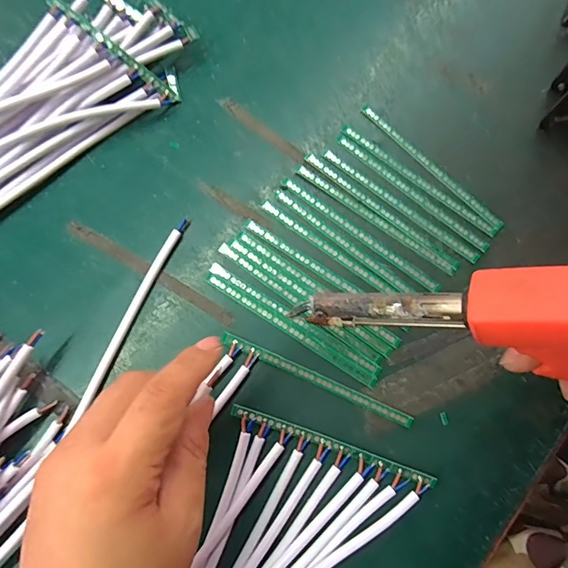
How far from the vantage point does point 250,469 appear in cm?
25.9

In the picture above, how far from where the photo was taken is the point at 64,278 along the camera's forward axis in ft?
0.961

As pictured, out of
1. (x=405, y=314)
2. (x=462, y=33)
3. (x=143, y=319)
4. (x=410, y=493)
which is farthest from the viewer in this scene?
(x=462, y=33)

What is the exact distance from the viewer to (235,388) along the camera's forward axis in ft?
0.876

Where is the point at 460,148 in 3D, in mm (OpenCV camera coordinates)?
(134, -103, 313)

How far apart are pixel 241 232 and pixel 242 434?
0.447ft

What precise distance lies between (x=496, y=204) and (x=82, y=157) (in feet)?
1.026

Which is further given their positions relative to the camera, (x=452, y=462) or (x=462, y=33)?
(x=462, y=33)

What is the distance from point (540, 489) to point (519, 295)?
30.0 centimetres

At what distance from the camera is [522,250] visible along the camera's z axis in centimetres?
29.2

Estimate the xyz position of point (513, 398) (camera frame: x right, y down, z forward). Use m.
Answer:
(0.151, 0.076, 0.271)

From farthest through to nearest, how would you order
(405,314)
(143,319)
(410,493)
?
1. (143,319)
2. (410,493)
3. (405,314)

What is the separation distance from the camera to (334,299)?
219 mm

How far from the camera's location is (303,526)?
25.3 cm

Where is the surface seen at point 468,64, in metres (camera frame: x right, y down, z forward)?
(0.146, -0.174, 0.326)

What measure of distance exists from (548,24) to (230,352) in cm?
36.3

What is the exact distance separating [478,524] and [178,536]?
0.191 metres

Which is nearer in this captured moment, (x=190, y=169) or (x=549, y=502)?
(x=190, y=169)

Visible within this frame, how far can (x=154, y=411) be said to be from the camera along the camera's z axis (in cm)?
16.7

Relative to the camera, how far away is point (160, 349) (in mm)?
280

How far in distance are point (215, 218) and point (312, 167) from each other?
0.267ft

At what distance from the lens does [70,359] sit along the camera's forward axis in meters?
0.281

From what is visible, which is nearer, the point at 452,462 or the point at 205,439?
the point at 205,439
